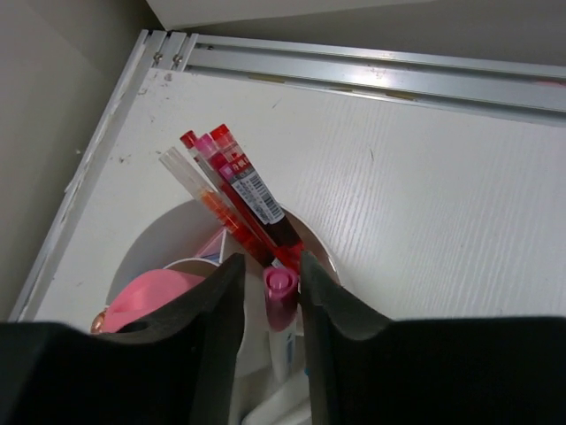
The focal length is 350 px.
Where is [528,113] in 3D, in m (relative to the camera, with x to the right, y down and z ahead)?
(0.190, -0.079, 0.269)

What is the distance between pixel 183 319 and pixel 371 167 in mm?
233

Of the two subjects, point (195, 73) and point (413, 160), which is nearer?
point (413, 160)

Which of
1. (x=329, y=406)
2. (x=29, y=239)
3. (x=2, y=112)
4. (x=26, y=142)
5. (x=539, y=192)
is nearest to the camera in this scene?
(x=329, y=406)

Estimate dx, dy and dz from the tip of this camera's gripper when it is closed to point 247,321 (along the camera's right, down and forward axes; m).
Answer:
(-0.011, 0.027, 0.002)

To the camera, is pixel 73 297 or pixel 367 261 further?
pixel 73 297

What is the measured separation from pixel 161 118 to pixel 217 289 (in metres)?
0.311

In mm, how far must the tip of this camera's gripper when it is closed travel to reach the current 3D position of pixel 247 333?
34

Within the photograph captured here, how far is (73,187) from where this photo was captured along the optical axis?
15.23 inches

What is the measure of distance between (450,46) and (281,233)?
0.259 metres

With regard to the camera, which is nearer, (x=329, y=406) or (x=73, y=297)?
(x=329, y=406)

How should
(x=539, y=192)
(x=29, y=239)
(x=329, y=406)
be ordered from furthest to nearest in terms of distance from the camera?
(x=29, y=239)
(x=539, y=192)
(x=329, y=406)

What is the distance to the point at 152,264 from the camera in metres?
0.229

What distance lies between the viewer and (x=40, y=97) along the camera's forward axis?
359mm

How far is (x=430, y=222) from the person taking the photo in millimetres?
260

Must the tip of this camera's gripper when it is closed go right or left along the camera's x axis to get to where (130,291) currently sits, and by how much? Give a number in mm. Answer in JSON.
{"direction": "left", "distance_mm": 54}

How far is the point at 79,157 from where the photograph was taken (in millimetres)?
419

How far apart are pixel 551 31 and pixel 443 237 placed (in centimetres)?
18.8

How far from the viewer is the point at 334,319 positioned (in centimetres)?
7.8

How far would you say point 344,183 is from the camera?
0.942ft

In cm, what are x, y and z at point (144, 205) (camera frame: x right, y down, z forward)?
(-13.7, -0.9, 34.0)

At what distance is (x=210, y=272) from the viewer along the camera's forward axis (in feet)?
0.539

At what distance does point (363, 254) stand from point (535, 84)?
193mm

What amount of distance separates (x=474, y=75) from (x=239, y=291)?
28.7cm

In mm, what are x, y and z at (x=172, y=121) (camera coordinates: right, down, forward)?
(-115, -96, 359)

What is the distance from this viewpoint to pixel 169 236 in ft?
0.750

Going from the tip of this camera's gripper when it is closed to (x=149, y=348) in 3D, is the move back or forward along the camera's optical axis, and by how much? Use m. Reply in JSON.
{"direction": "back", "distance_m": 0.104}
